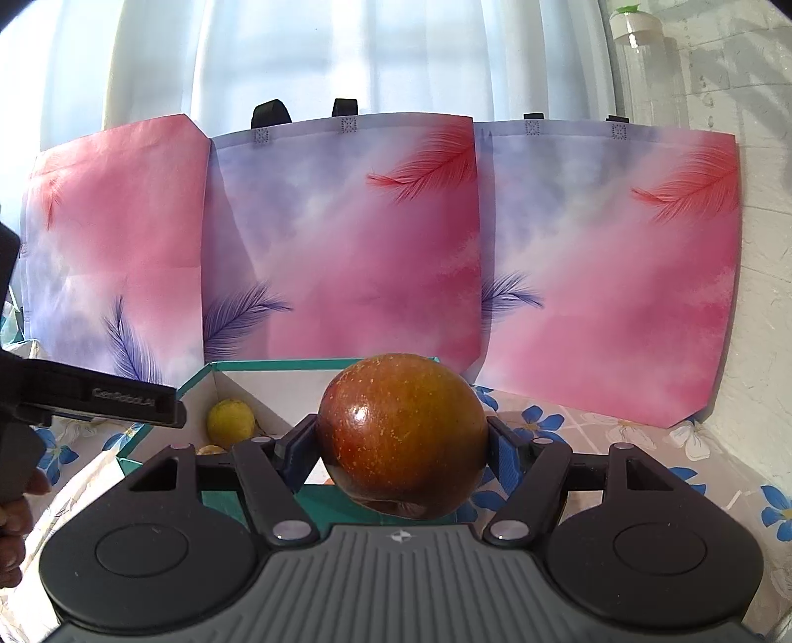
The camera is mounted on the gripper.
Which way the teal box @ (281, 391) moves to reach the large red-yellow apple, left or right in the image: right.
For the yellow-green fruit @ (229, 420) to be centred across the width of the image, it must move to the right.
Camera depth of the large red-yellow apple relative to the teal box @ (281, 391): closer.
